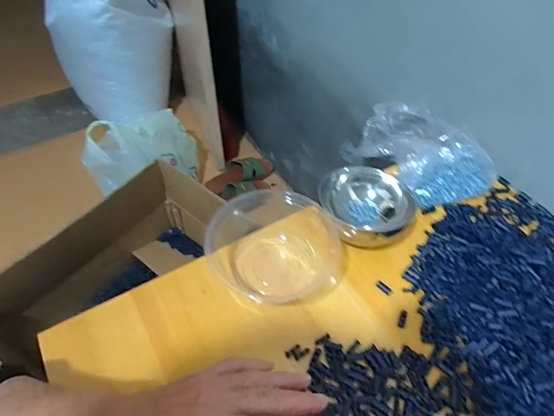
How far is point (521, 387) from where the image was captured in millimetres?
351

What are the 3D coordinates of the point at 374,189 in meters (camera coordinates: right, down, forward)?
(0.117, -0.022, 0.471)

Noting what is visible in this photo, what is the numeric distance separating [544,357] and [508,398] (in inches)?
2.00

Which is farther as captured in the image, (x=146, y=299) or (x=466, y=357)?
(x=146, y=299)

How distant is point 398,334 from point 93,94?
1.154 metres

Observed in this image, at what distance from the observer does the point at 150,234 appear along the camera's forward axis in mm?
987

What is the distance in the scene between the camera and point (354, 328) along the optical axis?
1.319 feet

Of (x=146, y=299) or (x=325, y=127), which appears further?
(x=325, y=127)

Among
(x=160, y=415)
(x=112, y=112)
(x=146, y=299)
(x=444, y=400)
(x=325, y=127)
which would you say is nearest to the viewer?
(x=160, y=415)

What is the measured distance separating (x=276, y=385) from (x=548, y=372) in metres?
0.250

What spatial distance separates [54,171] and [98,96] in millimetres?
282

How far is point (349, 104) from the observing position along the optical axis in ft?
3.297

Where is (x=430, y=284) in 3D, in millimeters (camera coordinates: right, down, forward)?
(170, 84, 431)

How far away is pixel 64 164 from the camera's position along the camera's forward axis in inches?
49.08

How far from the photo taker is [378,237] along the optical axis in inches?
16.98

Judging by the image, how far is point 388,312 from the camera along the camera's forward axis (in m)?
0.417

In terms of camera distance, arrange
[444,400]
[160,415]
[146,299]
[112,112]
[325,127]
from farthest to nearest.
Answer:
[112,112] > [325,127] > [146,299] > [444,400] > [160,415]

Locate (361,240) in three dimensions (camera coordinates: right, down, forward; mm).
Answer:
(95, 37, 438)

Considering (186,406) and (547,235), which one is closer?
(186,406)

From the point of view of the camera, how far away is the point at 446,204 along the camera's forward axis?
50.9 cm

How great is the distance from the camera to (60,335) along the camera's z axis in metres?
0.397

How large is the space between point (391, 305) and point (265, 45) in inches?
32.35

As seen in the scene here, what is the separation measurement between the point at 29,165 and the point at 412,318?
1.232 meters
